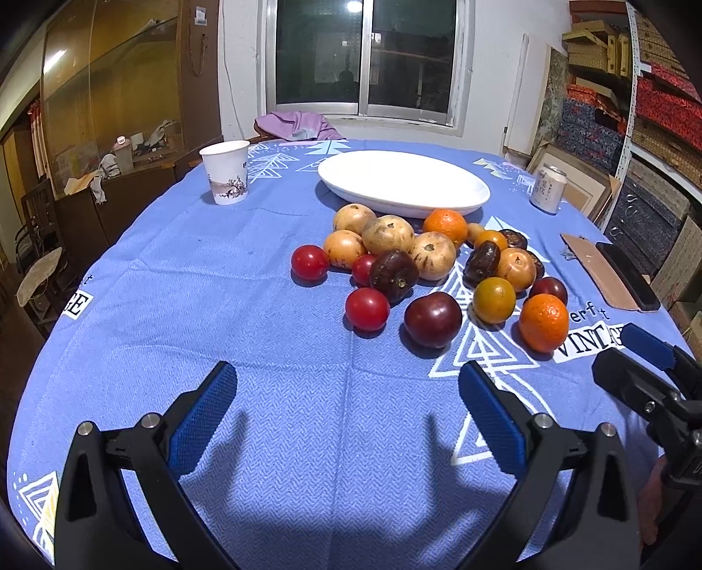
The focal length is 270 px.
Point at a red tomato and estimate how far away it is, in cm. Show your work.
Position in the image: (367, 309)
Opposite edges: (344, 303), (388, 318)
Span in the image = sqrt((388 - 344)^2 + (318 - 303)^2) = 46 px
True span ≈ 3.1 cm
Distance = focal length * true span / span in the image = 270 * 3.1 / 46 = 18.2 cm
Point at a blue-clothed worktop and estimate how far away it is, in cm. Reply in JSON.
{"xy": [197, 307], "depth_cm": 19.9}
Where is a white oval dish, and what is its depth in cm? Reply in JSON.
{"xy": [404, 184], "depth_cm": 40.3}
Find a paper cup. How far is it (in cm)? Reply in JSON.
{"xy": [223, 177], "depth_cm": 32.0}
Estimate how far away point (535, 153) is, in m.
1.196
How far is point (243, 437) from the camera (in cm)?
12.7
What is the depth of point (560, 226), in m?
0.369
